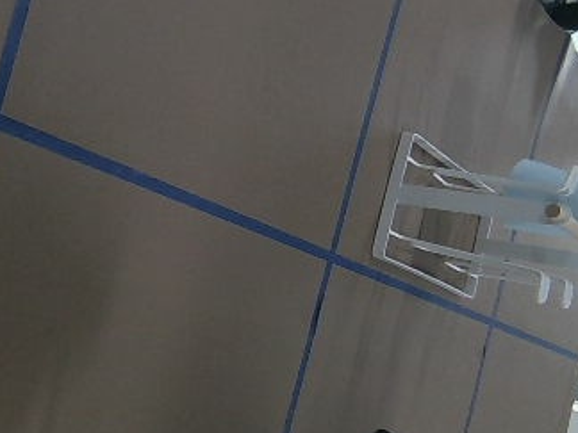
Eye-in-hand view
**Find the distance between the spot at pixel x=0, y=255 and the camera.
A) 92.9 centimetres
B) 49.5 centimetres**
B

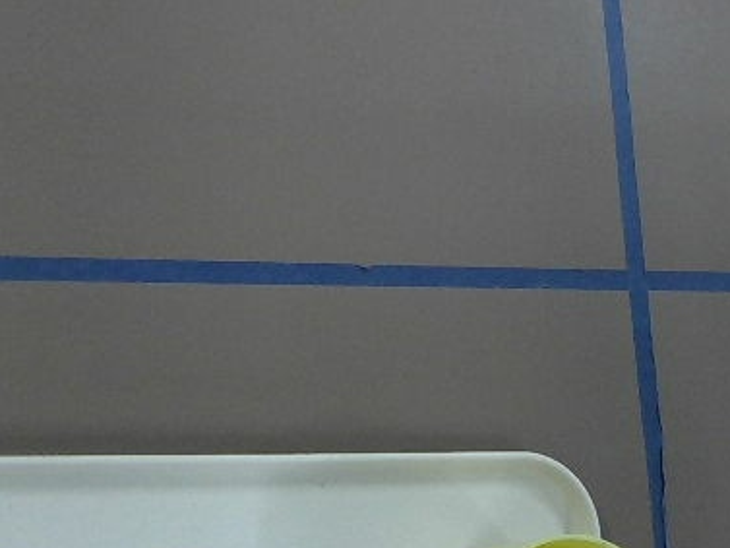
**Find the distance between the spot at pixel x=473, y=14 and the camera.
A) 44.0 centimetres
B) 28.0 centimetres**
A

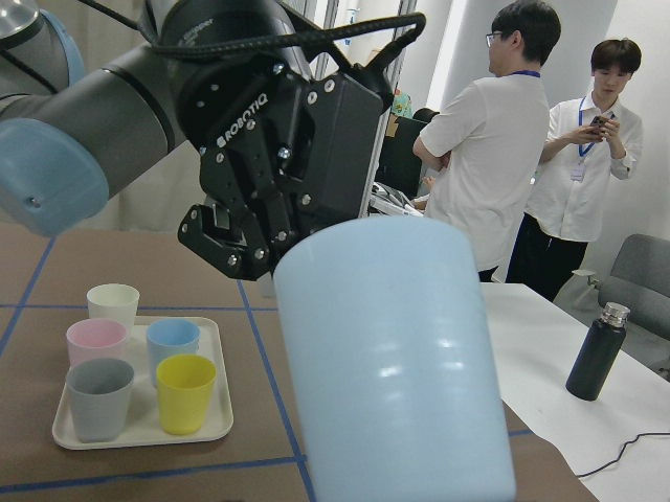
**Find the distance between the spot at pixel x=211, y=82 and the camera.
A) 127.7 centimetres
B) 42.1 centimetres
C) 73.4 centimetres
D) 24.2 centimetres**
D

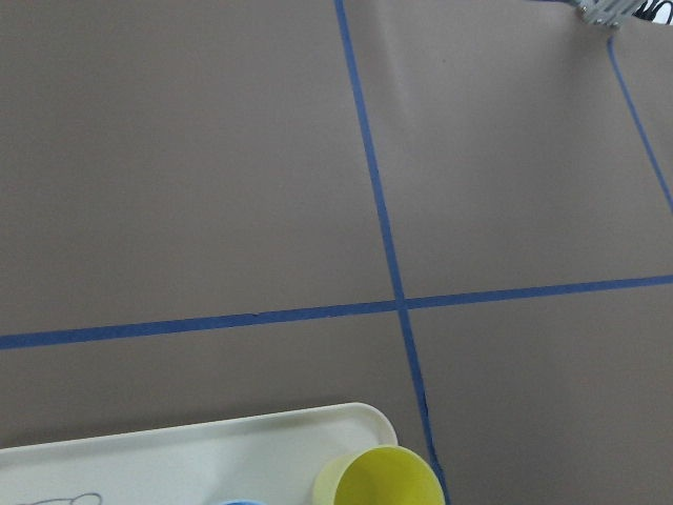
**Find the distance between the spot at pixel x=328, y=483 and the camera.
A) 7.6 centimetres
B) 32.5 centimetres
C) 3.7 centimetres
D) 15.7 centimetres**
B

